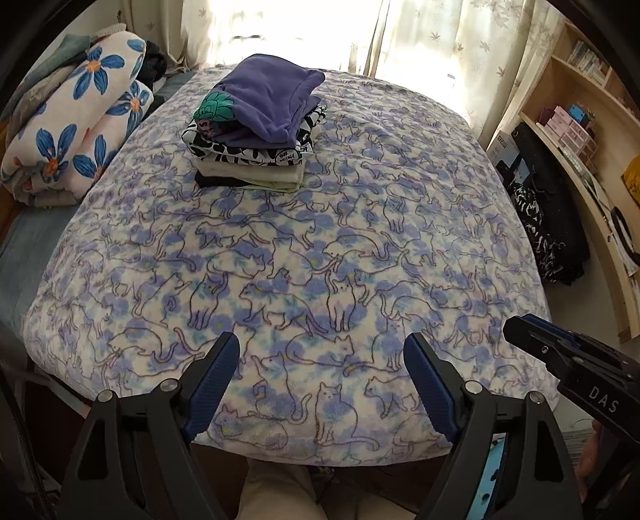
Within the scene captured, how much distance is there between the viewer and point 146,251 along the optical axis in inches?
17.14

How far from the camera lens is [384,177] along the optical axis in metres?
0.622

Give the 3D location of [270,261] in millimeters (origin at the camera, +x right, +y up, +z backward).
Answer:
(-92, 17, -465)

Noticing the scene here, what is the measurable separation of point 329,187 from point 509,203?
669mm

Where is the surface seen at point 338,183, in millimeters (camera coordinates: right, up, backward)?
(51, 219, -591)

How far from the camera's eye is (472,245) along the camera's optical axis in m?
0.560

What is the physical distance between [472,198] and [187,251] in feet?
2.614

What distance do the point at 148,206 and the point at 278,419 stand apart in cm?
55.8

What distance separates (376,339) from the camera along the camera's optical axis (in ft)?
1.352

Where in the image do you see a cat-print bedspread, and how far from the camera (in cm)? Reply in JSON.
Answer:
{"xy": [320, 248], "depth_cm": 49.7}

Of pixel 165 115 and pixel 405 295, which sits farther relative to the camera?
pixel 165 115

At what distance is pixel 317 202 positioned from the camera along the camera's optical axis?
1.826 ft

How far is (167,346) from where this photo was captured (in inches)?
13.84

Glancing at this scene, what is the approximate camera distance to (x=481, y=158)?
0.756 m

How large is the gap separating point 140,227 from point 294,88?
479mm

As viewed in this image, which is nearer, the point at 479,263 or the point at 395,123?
the point at 479,263

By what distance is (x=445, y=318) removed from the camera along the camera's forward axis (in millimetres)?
454
